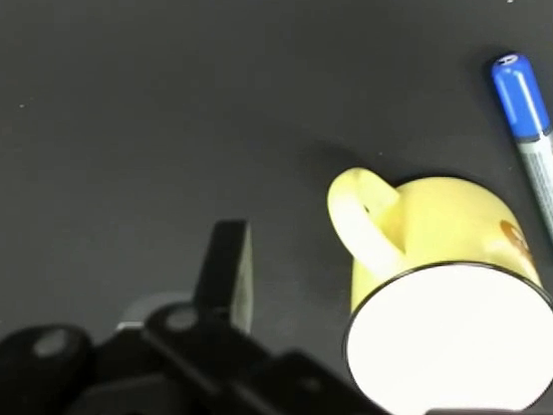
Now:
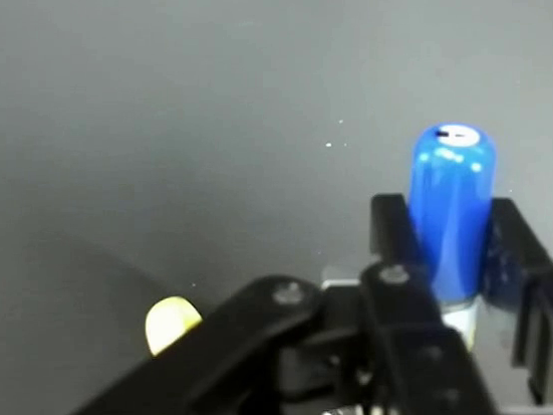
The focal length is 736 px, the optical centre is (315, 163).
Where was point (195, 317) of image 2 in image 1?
[381, 187]
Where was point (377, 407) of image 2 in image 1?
on the gripper
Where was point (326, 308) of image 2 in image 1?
on the gripper
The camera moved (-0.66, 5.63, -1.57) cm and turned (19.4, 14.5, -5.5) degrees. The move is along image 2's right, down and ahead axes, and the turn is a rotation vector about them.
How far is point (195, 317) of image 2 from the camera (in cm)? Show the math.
In image 1: (381, 187)
Lens distortion: small
Without the rotation = (381, 187) rotated by (-19.4, -14.5, 5.5) degrees = (174, 450)
Shift in y = 450 - 317 = 133 px
Pixels from centre = 450 - 163 = 287 px
Depth = (focal length * move down - pixels from centre * move ahead) / shift = (736 * 5.63 - 287 * (-1.57)) / 133 = (4143.68 - (-450.59)) / 133 = 4594.27 / 133 = 34.5 cm
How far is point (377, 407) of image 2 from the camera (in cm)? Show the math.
In image 1: it moves with the camera, so can't triangulate
Depth ≈ 10.8 cm
